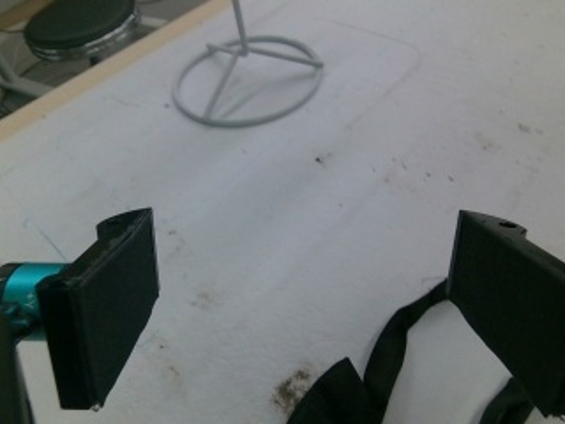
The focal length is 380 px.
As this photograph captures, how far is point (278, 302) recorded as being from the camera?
0.215 metres

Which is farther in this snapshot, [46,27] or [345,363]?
[46,27]

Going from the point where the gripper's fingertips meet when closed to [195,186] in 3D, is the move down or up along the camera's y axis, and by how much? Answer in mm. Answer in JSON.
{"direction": "up", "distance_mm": 26}

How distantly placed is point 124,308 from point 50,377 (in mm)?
169

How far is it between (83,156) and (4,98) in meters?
1.660

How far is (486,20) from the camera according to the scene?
1.209 ft

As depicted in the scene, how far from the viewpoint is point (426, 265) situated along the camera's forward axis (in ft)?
0.723

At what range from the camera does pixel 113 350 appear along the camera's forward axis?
74 mm

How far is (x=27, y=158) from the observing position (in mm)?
317

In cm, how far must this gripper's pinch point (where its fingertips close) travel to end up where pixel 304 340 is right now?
10.6

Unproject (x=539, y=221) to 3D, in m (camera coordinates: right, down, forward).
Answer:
(0.151, 0.006, 0.231)

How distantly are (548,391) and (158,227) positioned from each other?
0.751 ft

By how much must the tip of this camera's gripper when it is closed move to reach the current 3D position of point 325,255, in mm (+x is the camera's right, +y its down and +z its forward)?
(21, 18, 117)

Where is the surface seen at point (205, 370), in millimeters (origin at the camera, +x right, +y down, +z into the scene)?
(-40, 82, 196)

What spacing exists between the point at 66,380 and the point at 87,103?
1.159 ft

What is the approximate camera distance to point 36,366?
20.4cm

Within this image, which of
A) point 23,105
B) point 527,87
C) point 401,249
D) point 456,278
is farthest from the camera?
point 23,105

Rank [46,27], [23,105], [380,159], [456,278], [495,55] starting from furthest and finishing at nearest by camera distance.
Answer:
[23,105] → [46,27] → [495,55] → [380,159] → [456,278]

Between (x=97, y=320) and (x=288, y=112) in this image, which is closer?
(x=97, y=320)

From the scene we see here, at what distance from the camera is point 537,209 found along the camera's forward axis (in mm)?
236

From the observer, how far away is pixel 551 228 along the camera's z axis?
22.7cm

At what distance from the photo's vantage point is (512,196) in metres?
0.244

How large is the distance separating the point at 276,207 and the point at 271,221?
1.2 centimetres

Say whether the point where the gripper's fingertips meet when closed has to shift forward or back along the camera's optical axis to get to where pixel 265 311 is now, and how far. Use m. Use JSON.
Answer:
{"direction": "forward", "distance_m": 0.099}

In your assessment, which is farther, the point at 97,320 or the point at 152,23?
the point at 152,23

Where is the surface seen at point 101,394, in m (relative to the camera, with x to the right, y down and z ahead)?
(-0.033, 0.034, 0.068)

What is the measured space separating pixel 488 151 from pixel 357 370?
0.581ft
